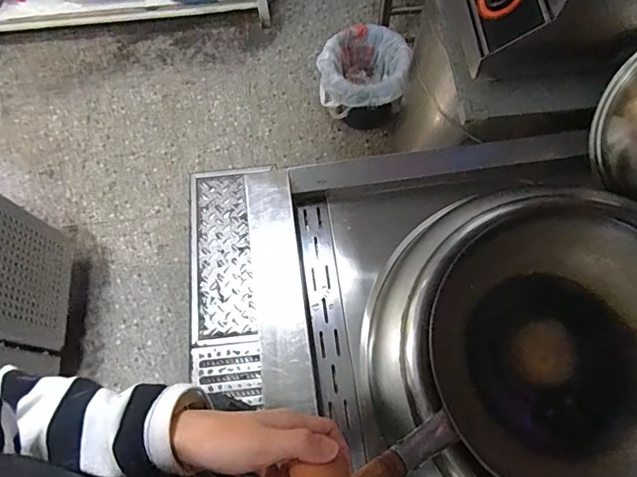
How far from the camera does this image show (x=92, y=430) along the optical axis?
0.32m

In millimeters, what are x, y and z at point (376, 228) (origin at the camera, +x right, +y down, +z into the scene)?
(97, -17, 772)

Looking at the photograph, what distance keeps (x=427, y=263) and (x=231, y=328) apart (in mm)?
922

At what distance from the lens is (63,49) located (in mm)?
1707

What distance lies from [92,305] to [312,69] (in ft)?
3.65

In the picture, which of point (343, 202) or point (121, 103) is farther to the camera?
point (121, 103)

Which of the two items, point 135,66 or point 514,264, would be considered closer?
point 514,264

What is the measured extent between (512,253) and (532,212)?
60 millimetres

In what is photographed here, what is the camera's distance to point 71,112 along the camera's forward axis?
1704 millimetres

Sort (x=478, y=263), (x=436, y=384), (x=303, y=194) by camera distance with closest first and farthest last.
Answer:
1. (x=436, y=384)
2. (x=478, y=263)
3. (x=303, y=194)

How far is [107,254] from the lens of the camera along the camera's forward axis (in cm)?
150.3

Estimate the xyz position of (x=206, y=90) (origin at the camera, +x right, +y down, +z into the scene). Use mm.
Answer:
(-416, -548, 1711)

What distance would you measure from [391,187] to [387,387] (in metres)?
0.32

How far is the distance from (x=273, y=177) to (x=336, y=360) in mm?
294

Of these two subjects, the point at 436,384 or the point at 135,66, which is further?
the point at 135,66

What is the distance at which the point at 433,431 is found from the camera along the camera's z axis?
20.52 inches

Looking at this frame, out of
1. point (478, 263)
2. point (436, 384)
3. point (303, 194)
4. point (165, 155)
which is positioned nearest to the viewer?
point (436, 384)

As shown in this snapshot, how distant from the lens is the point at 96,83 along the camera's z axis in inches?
67.81

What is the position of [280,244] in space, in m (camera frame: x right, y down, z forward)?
(-0.124, 0.021, 1.505)

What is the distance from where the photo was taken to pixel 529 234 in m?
0.61

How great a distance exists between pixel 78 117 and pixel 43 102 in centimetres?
14.4

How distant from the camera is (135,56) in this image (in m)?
1.75

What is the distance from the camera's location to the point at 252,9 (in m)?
1.73
